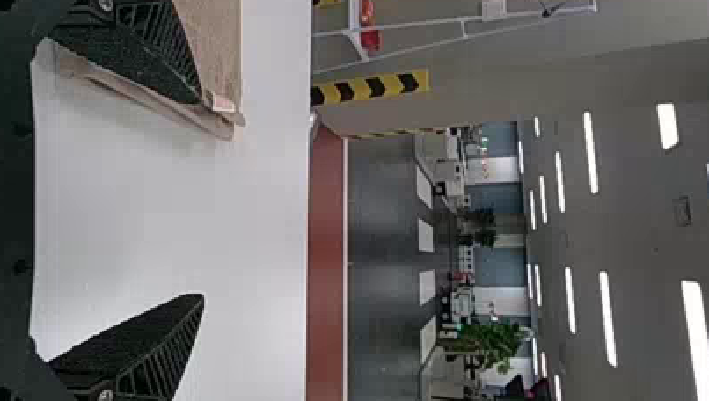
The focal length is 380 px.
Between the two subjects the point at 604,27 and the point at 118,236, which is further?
the point at 604,27

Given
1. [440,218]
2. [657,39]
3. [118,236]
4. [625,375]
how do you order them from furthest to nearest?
1. [440,218]
2. [625,375]
3. [657,39]
4. [118,236]

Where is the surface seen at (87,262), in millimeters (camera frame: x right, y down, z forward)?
(-171, 40, 242)

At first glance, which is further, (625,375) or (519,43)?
(625,375)

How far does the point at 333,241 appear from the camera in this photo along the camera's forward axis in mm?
2958

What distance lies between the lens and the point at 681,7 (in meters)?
1.737

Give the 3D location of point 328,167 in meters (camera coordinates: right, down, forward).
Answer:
(-0.200, -0.248, 2.902)

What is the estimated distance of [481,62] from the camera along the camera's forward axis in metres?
2.015

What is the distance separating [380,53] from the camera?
2.179m

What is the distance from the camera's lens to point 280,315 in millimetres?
461

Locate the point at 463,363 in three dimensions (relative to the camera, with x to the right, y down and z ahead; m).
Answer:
(2.485, 3.707, 8.697)

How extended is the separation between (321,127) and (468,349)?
22.867 feet

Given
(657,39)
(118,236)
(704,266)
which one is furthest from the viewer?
(704,266)

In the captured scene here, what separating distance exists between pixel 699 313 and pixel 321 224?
312.0 cm

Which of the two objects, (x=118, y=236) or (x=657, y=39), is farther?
(x=657, y=39)

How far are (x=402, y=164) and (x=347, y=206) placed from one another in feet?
8.235

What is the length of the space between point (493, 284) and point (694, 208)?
8.186m

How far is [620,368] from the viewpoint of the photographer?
506.3cm

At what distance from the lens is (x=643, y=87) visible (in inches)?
84.88

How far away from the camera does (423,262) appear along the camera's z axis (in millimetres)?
6879

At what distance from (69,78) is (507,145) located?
38.386ft

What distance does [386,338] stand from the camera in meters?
4.250

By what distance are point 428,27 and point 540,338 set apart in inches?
399.86
